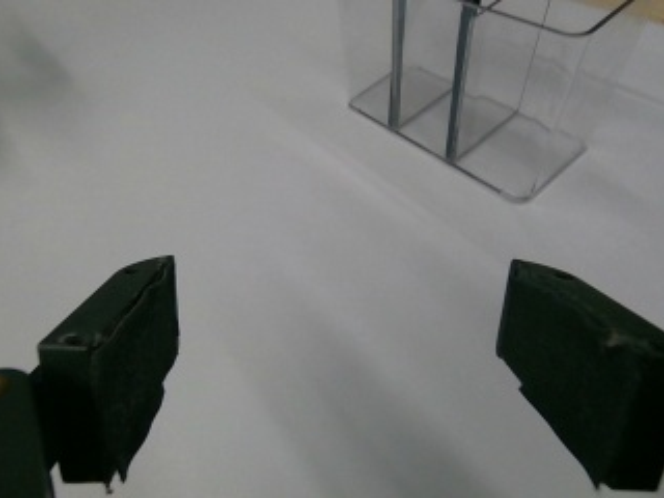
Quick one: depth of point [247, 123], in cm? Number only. 29.2
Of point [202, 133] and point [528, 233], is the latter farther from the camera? no
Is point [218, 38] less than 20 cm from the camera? no
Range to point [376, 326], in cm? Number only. 19.7
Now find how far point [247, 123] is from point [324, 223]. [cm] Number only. 10.3
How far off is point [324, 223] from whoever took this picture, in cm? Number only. 23.4
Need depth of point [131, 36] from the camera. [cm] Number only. 38.8
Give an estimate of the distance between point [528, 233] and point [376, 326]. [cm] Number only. 8.5
